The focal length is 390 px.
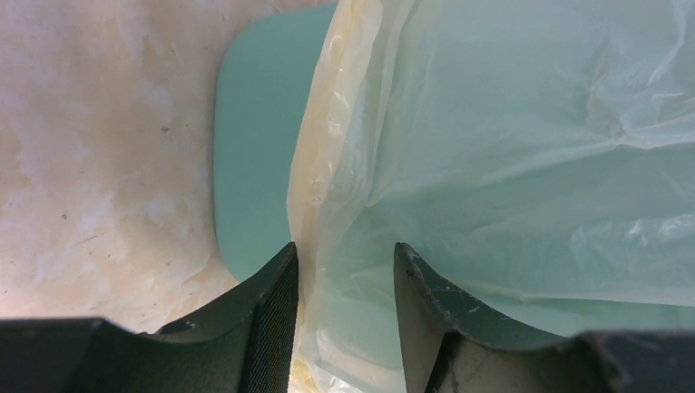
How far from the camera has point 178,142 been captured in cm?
21.9

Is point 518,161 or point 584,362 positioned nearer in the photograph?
point 584,362

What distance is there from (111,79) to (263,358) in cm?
16.6

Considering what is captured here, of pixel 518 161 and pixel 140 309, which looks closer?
pixel 518 161

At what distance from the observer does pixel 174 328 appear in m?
0.075

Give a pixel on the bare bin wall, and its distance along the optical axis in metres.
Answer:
[257, 166], 0.223 metres

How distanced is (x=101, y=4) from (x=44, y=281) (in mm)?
129

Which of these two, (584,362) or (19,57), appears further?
(19,57)

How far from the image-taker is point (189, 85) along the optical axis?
0.717 feet

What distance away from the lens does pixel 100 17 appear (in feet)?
0.581

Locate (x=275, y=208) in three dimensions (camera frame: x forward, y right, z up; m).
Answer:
(0.218, -0.040, -0.007)

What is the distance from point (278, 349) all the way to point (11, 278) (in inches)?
5.75

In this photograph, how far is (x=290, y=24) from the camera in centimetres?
22.1

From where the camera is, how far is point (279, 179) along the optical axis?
0.215 meters

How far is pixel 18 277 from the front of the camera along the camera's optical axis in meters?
0.170

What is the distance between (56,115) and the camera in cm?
17.1

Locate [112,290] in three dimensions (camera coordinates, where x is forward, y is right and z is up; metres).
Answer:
(0.205, -0.124, -0.050)

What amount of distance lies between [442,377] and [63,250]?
188 millimetres
